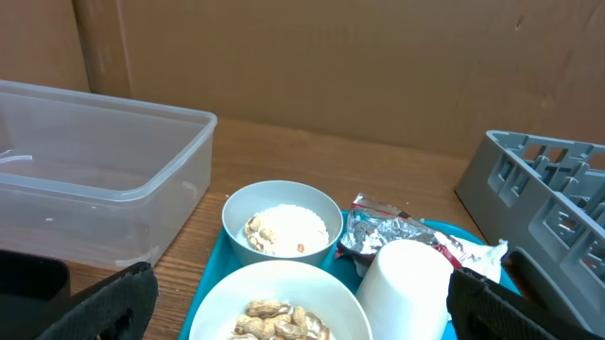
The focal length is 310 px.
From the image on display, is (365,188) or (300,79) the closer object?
(365,188)

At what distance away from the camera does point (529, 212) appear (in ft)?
1.084

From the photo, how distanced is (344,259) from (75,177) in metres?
0.357

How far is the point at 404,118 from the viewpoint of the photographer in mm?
581

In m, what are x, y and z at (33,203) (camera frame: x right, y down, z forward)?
(-0.212, 0.025, 0.239)

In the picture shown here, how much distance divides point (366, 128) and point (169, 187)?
0.422m

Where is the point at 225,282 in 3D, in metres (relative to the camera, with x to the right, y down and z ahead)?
(-0.058, 0.083, 0.227)

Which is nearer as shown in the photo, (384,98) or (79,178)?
(79,178)

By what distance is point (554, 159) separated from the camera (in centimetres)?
45.5

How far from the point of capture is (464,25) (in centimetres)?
49.3

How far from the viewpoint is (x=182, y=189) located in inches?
11.97

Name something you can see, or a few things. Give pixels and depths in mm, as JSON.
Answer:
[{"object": "peanut bowl", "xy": [282, 307], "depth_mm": 249}]

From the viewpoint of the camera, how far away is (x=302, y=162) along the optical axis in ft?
1.659

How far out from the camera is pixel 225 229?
0.995ft

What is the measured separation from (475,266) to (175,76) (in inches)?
23.23

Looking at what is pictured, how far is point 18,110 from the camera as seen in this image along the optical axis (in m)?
0.392

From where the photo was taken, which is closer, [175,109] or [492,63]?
[175,109]

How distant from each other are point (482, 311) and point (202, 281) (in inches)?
9.36
